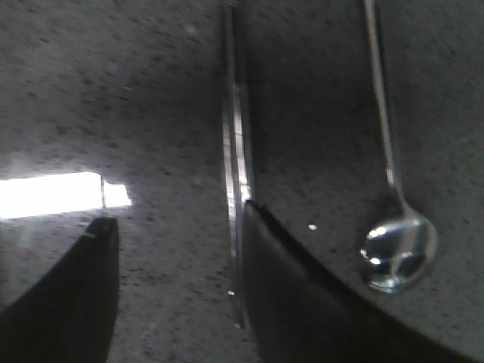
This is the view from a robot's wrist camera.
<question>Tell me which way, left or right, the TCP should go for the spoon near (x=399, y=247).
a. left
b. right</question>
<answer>b</answer>
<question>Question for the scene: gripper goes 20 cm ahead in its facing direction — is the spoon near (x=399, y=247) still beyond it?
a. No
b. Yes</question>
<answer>a</answer>
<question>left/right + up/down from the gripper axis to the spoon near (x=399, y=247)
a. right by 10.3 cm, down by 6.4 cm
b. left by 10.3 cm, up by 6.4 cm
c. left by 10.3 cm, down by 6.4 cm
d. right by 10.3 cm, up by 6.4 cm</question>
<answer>a</answer>
